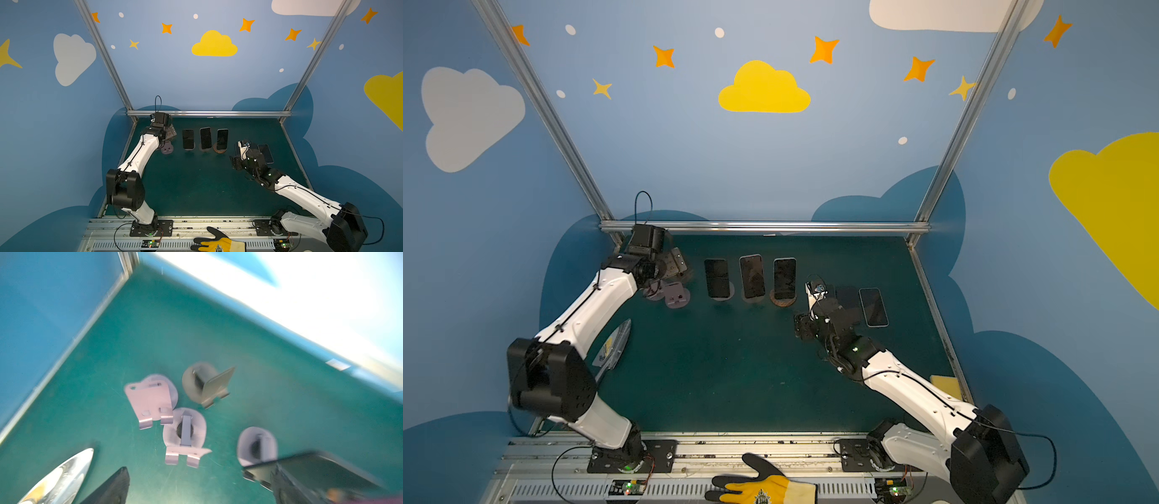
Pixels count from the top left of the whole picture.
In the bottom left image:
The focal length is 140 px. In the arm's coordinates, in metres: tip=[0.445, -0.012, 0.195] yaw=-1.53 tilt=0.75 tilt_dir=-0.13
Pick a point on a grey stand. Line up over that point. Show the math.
Grey stand: at (207, 385)
Going straight down, the gripper lands at: (182, 447)
Offset right in the picture ≈ 0.030 m
Offset up in the picture ≈ 0.089 m
Picture right, in the arm's axes = (cos(yaw), sin(yaw)) = (cos(-1.53), sin(-1.53)) = (0.041, -0.999)
Picture up, in the arm's axes = (-sin(yaw), cos(yaw)) = (0.999, 0.041)
Move = offset right × picture right + offset up × picture up = 0.030 × (0.041, -0.999) + 0.089 × (0.999, 0.041) = (0.090, -0.026) m
New position = tip + move = (0.445, -0.012) + (0.090, -0.026) = (0.535, -0.038) m
Distance to move = √(0.090² + (-0.026)²) = 0.094 m
Lined up before moving (within 0.02 m)? 0.094 ≥ 0.02, so no
